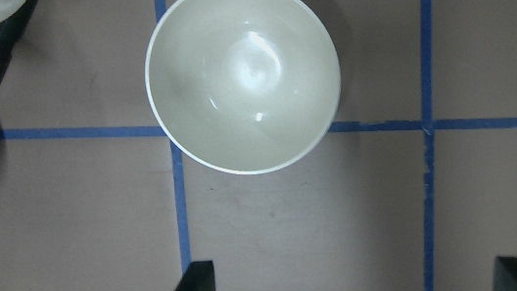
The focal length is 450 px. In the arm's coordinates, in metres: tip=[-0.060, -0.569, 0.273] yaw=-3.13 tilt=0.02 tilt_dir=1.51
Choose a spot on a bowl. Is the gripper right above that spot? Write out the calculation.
Bowl: at (242, 64)
Going straight down, the gripper lands at: (331, 128)
Offset right in the image ≈ -0.081 m
Offset up in the image ≈ 0.063 m
Image right, in the arm's axes = (cos(yaw), sin(yaw)) = (cos(-3.13), sin(-3.13)) = (-1.000, -0.012)
Image up, in the arm's axes = (-sin(yaw), cos(yaw)) = (0.012, -1.000)
Move = offset right × image right + offset up × image up = -0.081 × (-1.000, -0.012) + 0.063 × (0.012, -1.000) = (0.082, -0.062) m
New position = tip + move = (-0.060, -0.569) + (0.082, -0.062) = (0.022, -0.631) m
Length of the move = √(0.082² + (-0.062)²) = 0.103 m
Lined up (within 0.02 m)? 0.103 ≥ 0.02, so no
